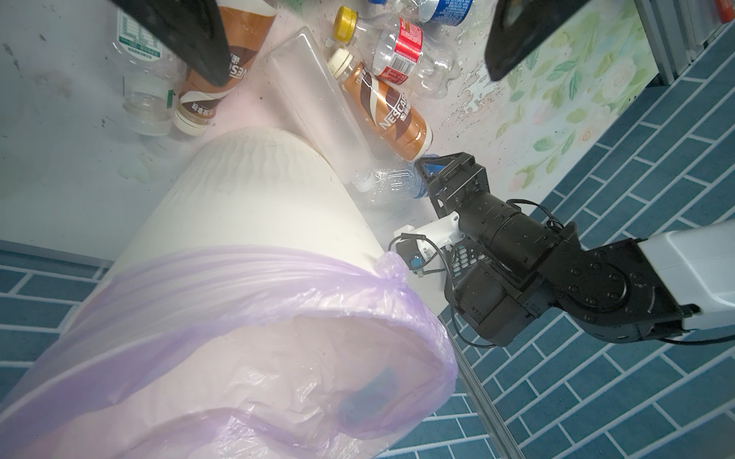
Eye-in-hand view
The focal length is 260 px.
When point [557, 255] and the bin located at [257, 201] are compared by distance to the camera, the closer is the bin located at [257, 201].
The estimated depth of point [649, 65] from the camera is 487 millimetres.
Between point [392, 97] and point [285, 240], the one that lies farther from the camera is point [392, 97].
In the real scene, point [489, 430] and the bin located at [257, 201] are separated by 716 millimetres, point to point.
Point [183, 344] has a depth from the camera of 94 millimetres.
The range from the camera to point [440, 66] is 334 millimetres.
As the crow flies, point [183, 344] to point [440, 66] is 370 millimetres.
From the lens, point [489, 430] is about 587 millimetres away.
